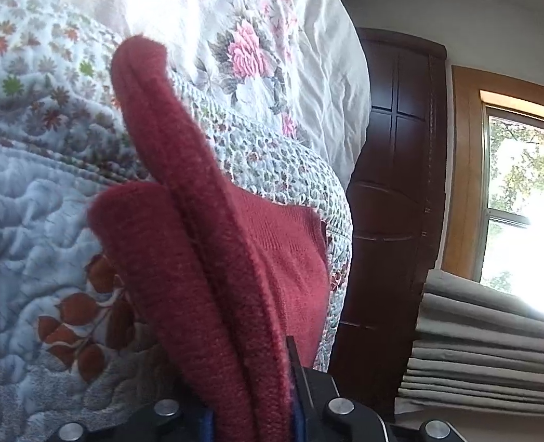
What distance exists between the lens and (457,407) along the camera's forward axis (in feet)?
3.155

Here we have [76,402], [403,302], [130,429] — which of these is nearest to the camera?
[130,429]

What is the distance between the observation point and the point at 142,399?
0.165m

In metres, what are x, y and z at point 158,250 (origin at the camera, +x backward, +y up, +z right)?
(-0.087, -0.008, -0.033)

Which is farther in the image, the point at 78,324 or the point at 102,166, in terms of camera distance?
the point at 102,166

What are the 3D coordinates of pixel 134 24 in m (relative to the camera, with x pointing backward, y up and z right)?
(-0.349, 0.278, -0.180)

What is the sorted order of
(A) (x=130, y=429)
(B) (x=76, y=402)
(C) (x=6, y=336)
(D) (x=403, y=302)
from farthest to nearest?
1. (D) (x=403, y=302)
2. (B) (x=76, y=402)
3. (C) (x=6, y=336)
4. (A) (x=130, y=429)

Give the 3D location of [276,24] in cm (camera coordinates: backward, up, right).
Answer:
(-65.2, 46.9, 1.8)

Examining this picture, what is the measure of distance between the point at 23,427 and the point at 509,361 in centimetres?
140.8

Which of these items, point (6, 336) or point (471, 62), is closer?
point (6, 336)

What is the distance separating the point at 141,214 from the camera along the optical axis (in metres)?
0.087

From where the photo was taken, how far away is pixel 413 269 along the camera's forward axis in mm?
1178

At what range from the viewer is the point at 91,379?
139 millimetres

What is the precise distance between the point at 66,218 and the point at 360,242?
1179 mm

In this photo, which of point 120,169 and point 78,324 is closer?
point 78,324

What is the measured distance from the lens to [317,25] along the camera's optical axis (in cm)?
82.5

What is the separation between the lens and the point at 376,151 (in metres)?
1.254

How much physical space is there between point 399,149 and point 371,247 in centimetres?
43.1

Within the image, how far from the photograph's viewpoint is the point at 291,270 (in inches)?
14.52

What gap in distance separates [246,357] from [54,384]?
120 millimetres

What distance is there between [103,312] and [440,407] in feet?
4.722

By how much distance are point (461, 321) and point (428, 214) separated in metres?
0.446

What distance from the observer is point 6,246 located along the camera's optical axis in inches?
4.26
